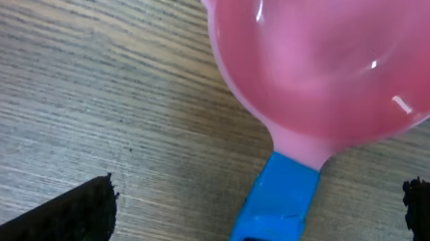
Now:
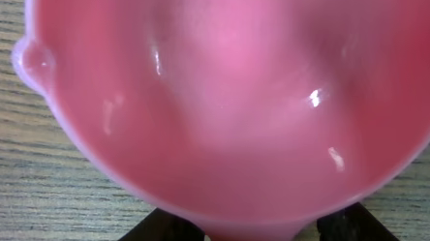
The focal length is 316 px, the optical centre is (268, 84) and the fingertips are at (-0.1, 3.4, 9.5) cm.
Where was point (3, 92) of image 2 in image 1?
[130, 8]
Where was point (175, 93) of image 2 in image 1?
[264, 37]
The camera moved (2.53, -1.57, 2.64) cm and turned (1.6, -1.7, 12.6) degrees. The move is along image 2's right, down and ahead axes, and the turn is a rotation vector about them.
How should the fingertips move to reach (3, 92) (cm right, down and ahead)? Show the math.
Match in image 1: (130, 8)
Lens distortion: small
Without the rotation = (130, 8) rotated by (-1.6, 1.7, -12.6) degrees = (130, 48)
Parallax in x = 130 - 3 = 127 px
Pixels from centre = 130 - 268 = -138 px
Depth = (focal length × move right - pixels from centre × move ahead) / parallax = (316 × 2.53 - (-138) × 2.64) / 127 = (799.48 - (-364.32)) / 127 = 1163.8 / 127 = 9.2 cm
Right of the camera = (x - centre x) × depth / focal length = (3 - 268) × 9.2 / 316 = -7.7 cm
Down from the camera = (y - centre y) × depth / focal length = (92 - 84) × 9.2 / 316 = 0.2 cm
From the fingertips = (right, down, depth) - fingertips = (-7.7, 0.2, 9.2) - (-0.1, 3.4, 9.5) = (-7.6, -3.2, -0.3) cm
Between the fingers? no
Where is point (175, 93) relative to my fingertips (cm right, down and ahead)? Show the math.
Match in image 1: (264, 37)
Lens distortion: small
Without the rotation = (264, 37) rotated by (-1.6, 1.7, -12.6) degrees = (264, 47)
Parallax in x = 264 - 175 = 89 px
Pixels from centre = 264 - 268 = -4 px
Depth = (focal length × move right - pixels from centre × move ahead) / parallax = (316 × 2.53 - (-4) × 2.64) / 89 = (799.48 - (-10.56)) / 89 = 810.04 / 89 = 9.1 cm
Right of the camera = (x - centre x) × depth / focal length = (175 - 268) × 9.1 / 316 = -2.7 cm
Down from the camera = (y - centre y) × depth / focal length = (93 - 84) × 9.1 / 316 = 0.3 cm
From the fingertips = (right, down, depth) - fingertips = (-2.7, 0.3, 9.1) - (-0.1, 3.4, 9.5) = (-2.6, -3.1, -0.4) cm
Between the fingers? no
